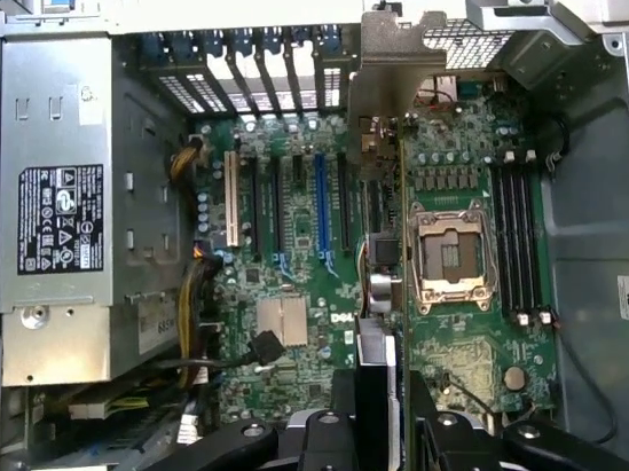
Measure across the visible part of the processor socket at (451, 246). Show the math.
True span ≈ 8.3 cm
Opposite edges: (450, 211), (455, 302)
Apparent span = √((455 - 450)² + (302 - 211)²) = 91 px
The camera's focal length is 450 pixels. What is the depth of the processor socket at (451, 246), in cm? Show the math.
Depth = focal length · true span / apparent span = 450 · 8.3 / 91 = 41.0 cm
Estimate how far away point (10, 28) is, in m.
0.273
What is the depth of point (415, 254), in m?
0.415
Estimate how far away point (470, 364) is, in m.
0.409
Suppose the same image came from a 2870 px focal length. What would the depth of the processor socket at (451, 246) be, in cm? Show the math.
Depth = focal length · true span / apparent span = 2870 · 8.3 / 91 = 261.8 cm
